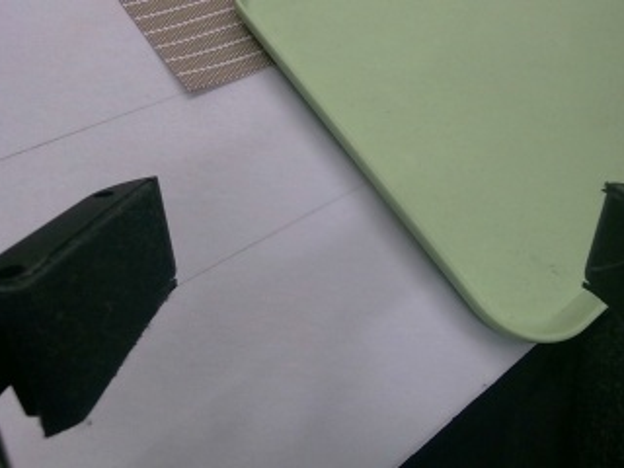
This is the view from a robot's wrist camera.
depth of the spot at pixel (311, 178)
20.8 centimetres
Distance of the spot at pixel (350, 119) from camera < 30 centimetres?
yep
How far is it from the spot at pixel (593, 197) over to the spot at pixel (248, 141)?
18.4 centimetres
